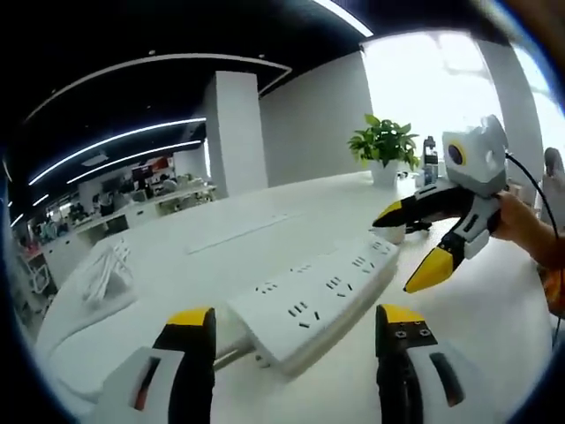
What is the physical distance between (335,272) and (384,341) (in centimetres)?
10.5

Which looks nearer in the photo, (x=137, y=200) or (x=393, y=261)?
(x=393, y=261)

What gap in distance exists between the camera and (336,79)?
6.948 feet

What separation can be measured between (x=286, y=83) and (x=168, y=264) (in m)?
3.656

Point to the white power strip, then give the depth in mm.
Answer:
(311, 296), 148 mm

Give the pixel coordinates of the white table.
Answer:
[493,318]

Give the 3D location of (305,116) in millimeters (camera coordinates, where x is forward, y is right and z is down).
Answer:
(2760, 247, -1760)

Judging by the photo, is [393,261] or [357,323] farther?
[393,261]

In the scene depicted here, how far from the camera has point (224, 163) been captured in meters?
2.614

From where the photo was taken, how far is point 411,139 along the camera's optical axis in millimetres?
730

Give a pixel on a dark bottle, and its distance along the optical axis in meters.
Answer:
[431,159], 0.619 meters

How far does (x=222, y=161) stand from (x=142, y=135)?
10.500ft

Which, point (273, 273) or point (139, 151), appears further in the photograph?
point (139, 151)

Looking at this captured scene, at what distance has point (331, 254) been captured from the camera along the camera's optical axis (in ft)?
0.661

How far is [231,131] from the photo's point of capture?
2560 millimetres

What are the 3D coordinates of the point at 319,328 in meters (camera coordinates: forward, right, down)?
(0.124, 0.021, 0.081)

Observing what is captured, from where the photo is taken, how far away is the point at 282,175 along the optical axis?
3613 mm

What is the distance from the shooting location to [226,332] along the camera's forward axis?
0.144 meters

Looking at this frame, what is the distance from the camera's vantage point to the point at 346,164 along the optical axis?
252.4 cm

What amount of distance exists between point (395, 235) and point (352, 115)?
2.518 meters

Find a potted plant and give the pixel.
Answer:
(386, 146)
